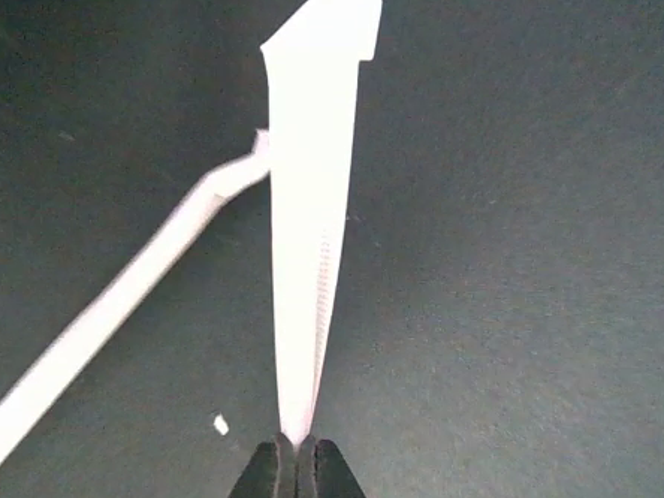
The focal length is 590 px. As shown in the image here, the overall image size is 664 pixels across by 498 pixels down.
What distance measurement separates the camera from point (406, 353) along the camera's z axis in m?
0.14

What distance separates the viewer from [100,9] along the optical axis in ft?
0.43

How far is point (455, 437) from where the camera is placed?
0.14 meters

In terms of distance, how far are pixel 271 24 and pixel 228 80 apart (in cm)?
1.6

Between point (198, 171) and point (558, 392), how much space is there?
97 mm

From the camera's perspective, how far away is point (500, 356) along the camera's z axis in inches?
5.40

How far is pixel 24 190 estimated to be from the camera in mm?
134

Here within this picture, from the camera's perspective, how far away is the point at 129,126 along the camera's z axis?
133 mm

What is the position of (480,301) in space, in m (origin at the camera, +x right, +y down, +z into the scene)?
(0.034, 0.012, 0.136)

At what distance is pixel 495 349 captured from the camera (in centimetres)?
13.7

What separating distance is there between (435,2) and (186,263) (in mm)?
81

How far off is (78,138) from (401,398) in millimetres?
97

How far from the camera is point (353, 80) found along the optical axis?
132mm

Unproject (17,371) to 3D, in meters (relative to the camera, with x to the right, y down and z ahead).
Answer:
(-0.077, 0.030, 0.136)
